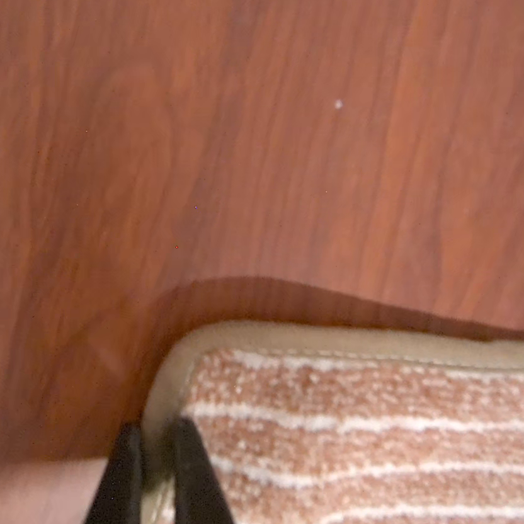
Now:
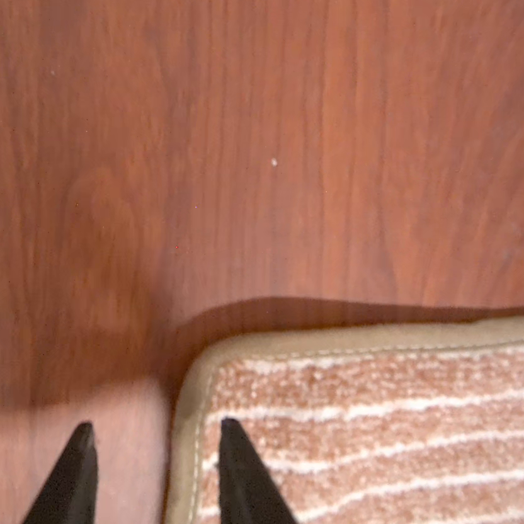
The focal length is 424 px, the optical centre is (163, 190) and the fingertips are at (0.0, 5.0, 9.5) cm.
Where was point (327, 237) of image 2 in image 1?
[379, 204]
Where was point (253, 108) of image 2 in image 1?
[327, 35]
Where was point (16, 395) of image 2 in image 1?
[1, 314]
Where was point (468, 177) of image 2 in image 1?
out of view
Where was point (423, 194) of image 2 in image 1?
[488, 177]
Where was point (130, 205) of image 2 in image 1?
[169, 118]
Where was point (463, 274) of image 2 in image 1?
[512, 277]
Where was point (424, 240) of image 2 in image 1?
[479, 230]
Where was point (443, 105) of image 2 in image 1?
out of view
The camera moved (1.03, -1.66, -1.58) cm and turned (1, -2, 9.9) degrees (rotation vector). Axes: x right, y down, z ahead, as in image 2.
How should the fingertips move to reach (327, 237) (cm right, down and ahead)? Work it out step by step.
Match in image 1: (379, 204)
Lens distortion: small
With the camera's turn undone = (379, 204) rotated by (-1, 2, -9.9) degrees = (398, 172)
Parallax in x = 398 − 327 = 71 px
Pixels from centre = 398 − 163 = 235 px
Depth = (focal length × move right − pixels from centre × move ahead) ÷ parallax = (424 × 1.03 − 235 × (-1.58)) ÷ 71 = (436.72 − (-371.3)) ÷ 71 = 808.02 ÷ 71 = 11.4 cm
Right of the camera = (x − centre x) × depth ÷ focal length = (327 − 163) × 11.4 ÷ 424 = 4.4 cm
Down from the camera = (y − centre y) × depth ÷ focal length = (237 − 190) × 11.4 ÷ 424 = 1.3 cm
Offset = (right, down, depth) − fingertips = (4.4, 1.3, 11.4) − (0.0, 5.0, 9.5) = (4.4, -3.7, 1.9) cm
Is that point where the fingertips would close? no
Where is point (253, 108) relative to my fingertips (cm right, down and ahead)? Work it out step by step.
Match in image 1: (327, 35)
Lens distortion: small
With the camera's turn undone = (327, 35) rotated by (-1, 2, -9.9) degrees = (314, 14)
Parallax in y = 14 − 108 = -94 px
Pixels from centre = 14 − 190 = -176 px
Depth = (focal length × move down − pixels from centre × move ahead) ÷ parallax = (424 × (-1.66) − (-176) × (-1.58)) ÷ (-94) = (-703.84 − 278.08) ÷ (-94) = -981.92 ÷ (-94) = 10.4 cm
Right of the camera = (x − centre x) × depth ÷ focal length = (253 − 163) × 10.4 ÷ 424 = 2.2 cm
Down from the camera = (y − centre y) × depth ÷ focal length = (108 − 190) × 10.4 ÷ 424 = -2.0 cm
Offset = (right, down, depth) − fingertips = (2.2, -2.0, 10.4) − (0.0, 5.0, 9.5) = (2.2, -7.0, 0.9) cm
Is that point where the fingertips would close? no
